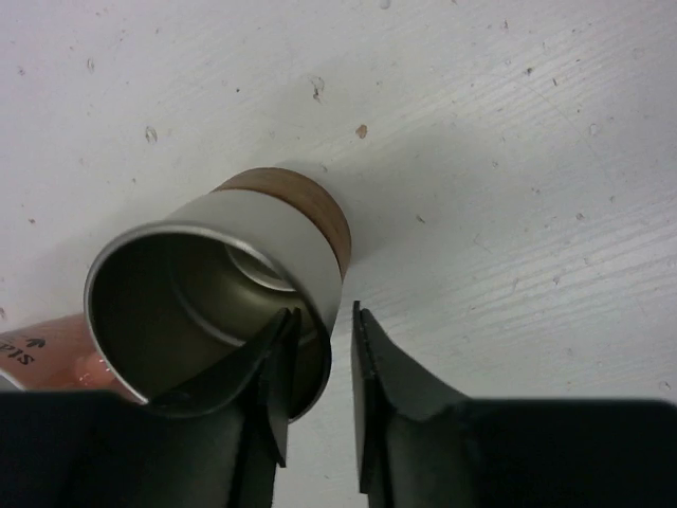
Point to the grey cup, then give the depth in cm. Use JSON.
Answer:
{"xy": [264, 243], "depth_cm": 11.8}

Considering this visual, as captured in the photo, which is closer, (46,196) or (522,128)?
(522,128)

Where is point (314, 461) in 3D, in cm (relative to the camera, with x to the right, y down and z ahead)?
(-1.7, 11.7, 23.4)

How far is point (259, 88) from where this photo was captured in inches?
7.38

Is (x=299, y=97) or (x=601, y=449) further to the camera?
(x=299, y=97)

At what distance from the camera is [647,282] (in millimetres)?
170

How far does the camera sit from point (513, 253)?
180mm

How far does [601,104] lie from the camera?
0.158 m

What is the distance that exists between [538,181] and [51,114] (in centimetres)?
24.5

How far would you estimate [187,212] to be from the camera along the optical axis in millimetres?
131

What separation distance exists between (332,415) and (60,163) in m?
0.202

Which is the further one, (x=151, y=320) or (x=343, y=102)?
(x=343, y=102)

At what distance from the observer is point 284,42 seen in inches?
7.08

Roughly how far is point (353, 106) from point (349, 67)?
0.016 meters

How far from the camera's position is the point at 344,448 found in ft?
0.743

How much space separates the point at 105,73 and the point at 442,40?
0.164m

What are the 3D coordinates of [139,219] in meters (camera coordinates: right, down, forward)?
(-0.111, -0.020, 0.220)

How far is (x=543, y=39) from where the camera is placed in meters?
0.157
